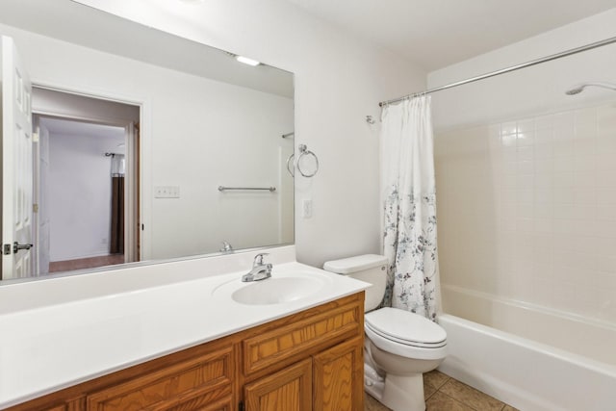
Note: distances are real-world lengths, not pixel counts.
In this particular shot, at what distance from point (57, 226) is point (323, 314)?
3.43ft

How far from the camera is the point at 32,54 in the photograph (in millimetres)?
1030

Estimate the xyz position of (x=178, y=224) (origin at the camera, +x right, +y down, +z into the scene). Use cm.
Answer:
(-60, 9, 134)

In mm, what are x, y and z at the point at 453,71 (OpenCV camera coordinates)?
(1303, -1196, 2576)

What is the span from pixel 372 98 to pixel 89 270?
200cm

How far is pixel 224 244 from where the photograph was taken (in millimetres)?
1472

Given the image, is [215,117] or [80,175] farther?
[215,117]

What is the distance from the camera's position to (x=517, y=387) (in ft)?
5.25

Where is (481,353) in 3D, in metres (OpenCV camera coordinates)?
(1.05, 0.89, 1.74)

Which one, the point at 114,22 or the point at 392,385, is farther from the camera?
the point at 392,385

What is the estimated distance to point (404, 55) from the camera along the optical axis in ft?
7.85

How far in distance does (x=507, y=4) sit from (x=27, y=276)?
2.77 m

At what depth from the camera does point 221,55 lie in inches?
57.7

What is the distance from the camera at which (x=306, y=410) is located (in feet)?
3.46

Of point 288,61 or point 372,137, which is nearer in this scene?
point 288,61

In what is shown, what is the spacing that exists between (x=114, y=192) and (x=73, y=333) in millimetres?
588

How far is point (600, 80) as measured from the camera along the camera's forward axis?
1.91 meters

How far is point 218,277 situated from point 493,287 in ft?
7.20

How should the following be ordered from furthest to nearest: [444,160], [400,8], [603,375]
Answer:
[444,160] → [400,8] → [603,375]

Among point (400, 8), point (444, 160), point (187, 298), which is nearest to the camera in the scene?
point (187, 298)

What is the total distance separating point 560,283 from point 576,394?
88 centimetres

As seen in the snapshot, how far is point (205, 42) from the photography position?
141 centimetres

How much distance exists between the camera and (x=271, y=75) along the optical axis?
1638 millimetres
